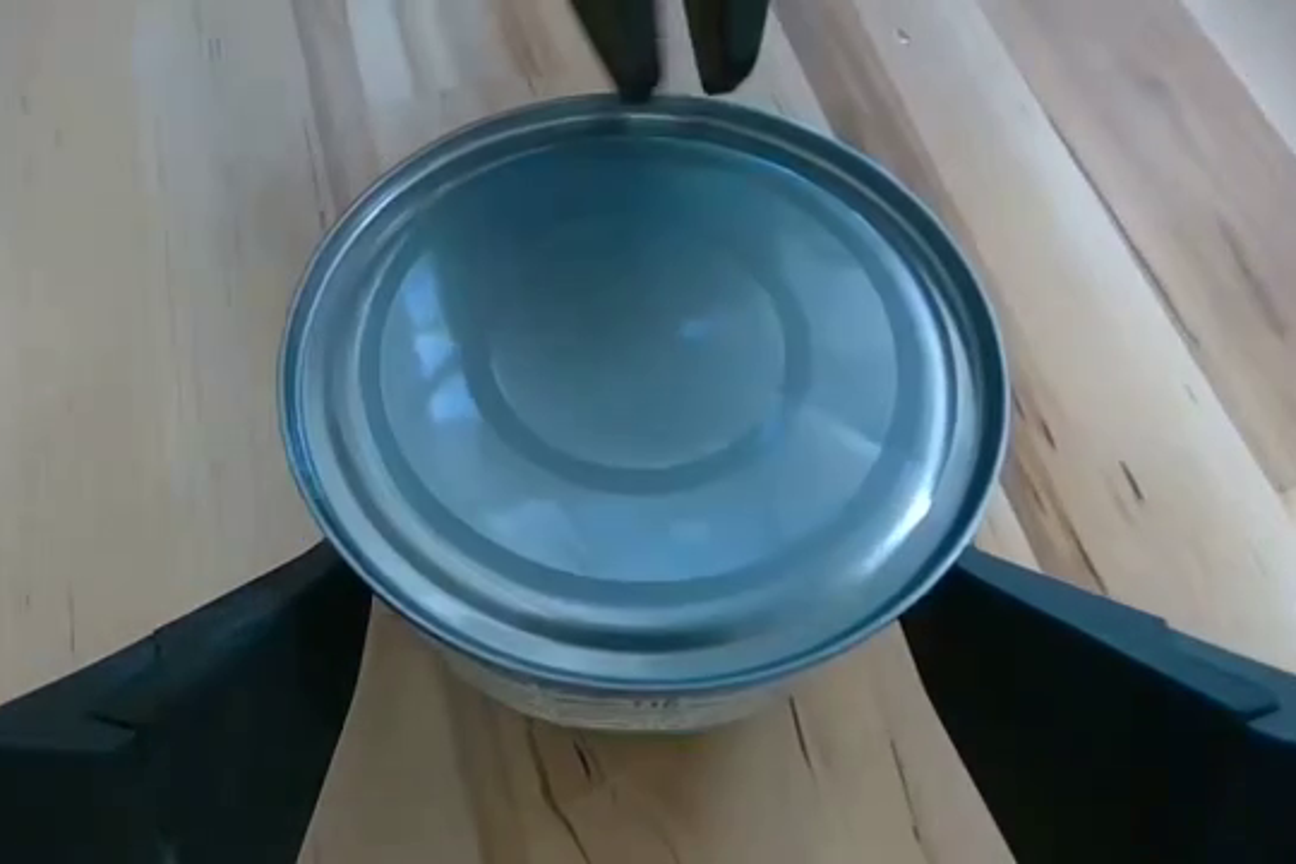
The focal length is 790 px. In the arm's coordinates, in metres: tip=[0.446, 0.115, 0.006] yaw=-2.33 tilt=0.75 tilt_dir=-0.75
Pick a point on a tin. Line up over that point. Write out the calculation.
Tin: at (642, 375)
Where the gripper would land: (639, 566)
Error right in the picture: about -0.002 m
Error up in the picture: about 0.016 m
Picture right, in the arm's axes = (cos(yaw), sin(yaw)) = (cos(-2.33), sin(-2.33)) = (-0.688, -0.725)
Picture up, in the arm's axes = (-sin(yaw), cos(yaw)) = (0.725, -0.688)
Move = error right * picture right + error up * picture up = -0.002 * (-0.688, -0.725) + 0.016 * (0.725, -0.688) = (0.013, -0.010) m
Target = tip + move = (0.446, 0.115) + (0.013, -0.010) = (0.459, 0.105) m
Distance to move = sqrt(0.013^2 + (-0.010)^2) = 0.016 m
Lined up to begin with (within 0.02 m)? 0.016 < 0.02, so yes
